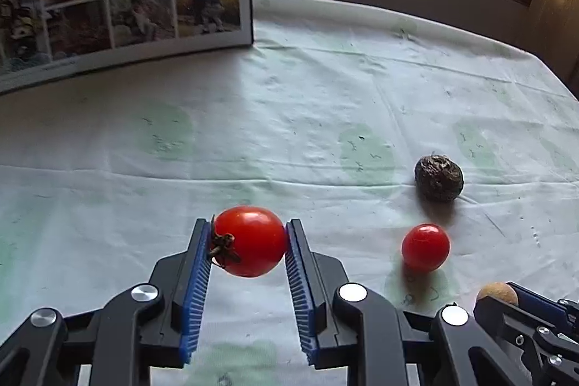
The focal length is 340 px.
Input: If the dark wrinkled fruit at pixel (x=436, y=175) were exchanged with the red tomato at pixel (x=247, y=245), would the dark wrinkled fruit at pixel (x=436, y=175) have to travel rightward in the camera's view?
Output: no
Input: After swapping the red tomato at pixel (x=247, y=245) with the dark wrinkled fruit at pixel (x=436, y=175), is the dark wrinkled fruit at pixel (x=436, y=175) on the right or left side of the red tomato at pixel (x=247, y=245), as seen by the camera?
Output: left
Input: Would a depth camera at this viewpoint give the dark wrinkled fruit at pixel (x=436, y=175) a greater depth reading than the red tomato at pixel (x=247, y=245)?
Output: yes
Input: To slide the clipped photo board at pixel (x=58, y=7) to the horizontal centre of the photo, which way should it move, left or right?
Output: right
